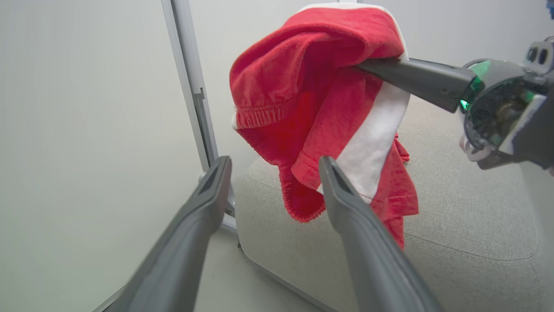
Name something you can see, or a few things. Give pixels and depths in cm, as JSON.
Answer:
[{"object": "seat", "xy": [475, 209], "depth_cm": 32.4}]

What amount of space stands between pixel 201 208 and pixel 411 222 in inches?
13.72

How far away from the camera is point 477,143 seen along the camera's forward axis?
0.139 meters

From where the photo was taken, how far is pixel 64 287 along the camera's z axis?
1.582 ft

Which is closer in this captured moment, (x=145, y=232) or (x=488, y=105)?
(x=488, y=105)

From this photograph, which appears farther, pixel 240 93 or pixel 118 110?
pixel 118 110

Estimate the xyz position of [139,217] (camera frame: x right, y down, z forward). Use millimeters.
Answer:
(-355, 158, 598)

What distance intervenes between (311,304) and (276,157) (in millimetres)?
546

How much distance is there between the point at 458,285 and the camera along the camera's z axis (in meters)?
0.288

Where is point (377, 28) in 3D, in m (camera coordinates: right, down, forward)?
(0.059, -0.074, 0.128)

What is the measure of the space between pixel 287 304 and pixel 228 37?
787 millimetres

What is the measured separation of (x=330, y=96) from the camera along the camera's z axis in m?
0.160

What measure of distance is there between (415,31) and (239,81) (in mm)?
1148

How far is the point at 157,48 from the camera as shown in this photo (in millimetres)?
551

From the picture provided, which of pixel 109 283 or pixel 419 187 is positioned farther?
pixel 109 283

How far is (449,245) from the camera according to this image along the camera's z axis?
0.301 m

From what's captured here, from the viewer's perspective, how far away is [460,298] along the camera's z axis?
28.7 centimetres

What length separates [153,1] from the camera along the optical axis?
1.697 ft
